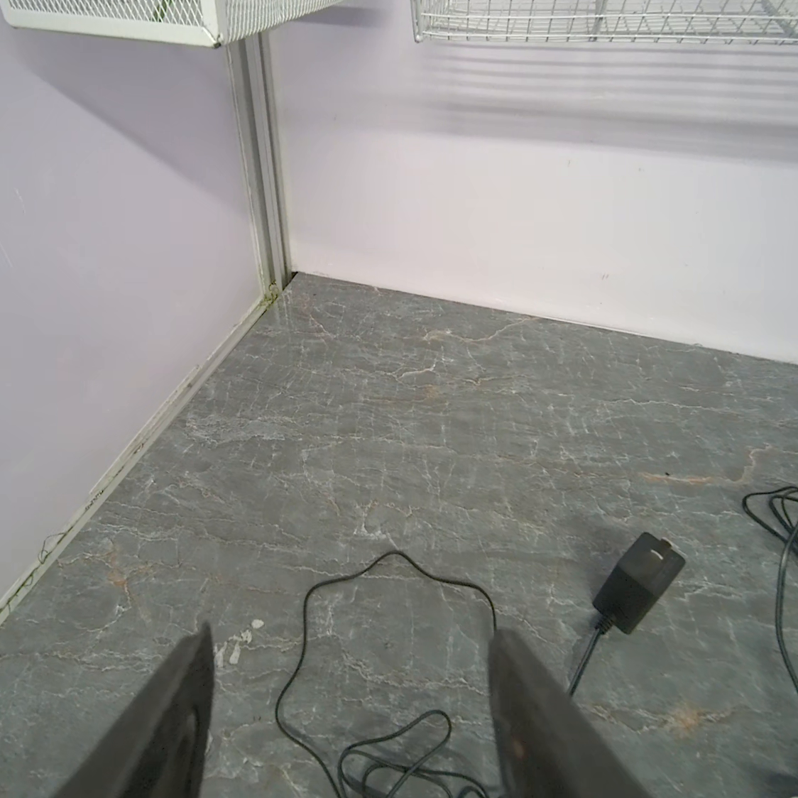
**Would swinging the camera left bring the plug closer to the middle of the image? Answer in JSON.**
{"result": "no"}

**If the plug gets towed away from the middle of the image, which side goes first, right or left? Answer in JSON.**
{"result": "right"}

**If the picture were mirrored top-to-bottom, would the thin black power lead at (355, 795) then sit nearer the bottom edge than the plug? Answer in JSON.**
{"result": "no"}

